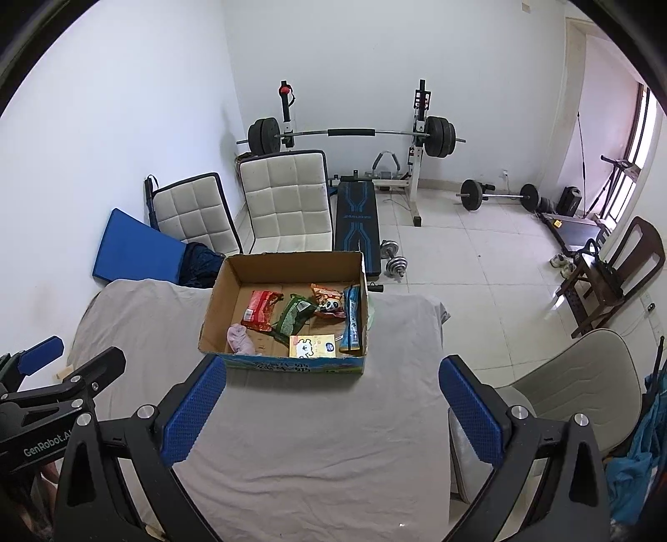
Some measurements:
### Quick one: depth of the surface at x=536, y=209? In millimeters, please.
1909

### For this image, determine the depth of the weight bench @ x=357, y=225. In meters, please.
1.662

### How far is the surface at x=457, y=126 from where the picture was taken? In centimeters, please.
167.9

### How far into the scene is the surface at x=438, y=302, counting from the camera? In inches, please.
24.4

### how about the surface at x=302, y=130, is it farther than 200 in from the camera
No.

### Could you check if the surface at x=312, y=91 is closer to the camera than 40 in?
No.

